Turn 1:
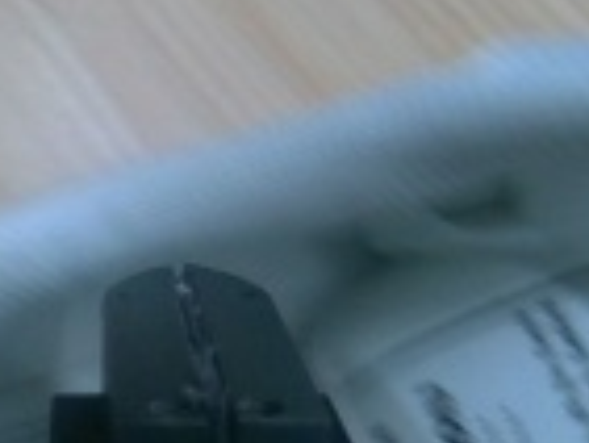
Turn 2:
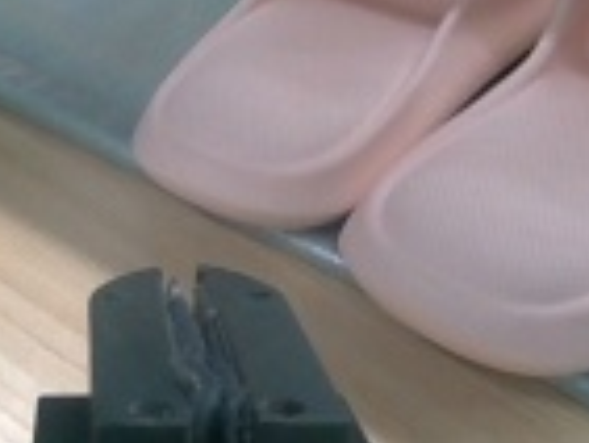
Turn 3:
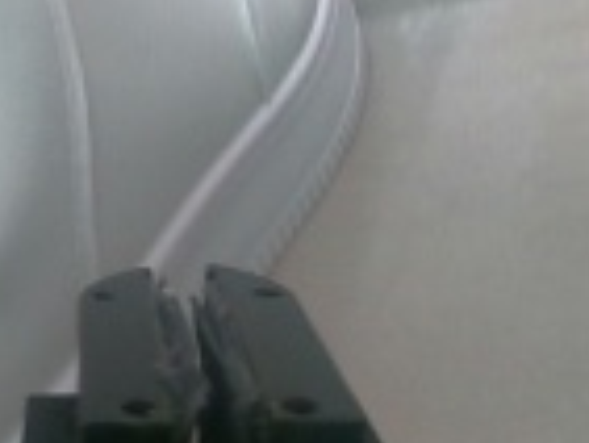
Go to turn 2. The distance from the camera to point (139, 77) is 38.5 cm.
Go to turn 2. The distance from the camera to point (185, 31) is 41.2 cm.
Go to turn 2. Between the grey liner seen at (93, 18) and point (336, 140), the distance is 16.9 cm.
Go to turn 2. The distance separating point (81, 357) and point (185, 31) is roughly 18.3 cm.
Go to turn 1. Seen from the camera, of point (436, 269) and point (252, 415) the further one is point (436, 269).
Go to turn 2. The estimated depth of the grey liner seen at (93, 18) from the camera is 42.0 cm.
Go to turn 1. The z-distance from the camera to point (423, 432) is 17.0 cm.
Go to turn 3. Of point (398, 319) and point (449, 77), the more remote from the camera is point (449, 77).
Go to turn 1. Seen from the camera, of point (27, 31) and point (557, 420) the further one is point (27, 31).
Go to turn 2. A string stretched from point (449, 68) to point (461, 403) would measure 12.2 cm.
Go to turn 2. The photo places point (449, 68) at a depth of 33.8 cm.
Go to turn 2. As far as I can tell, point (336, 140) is 30.7 cm from the camera.
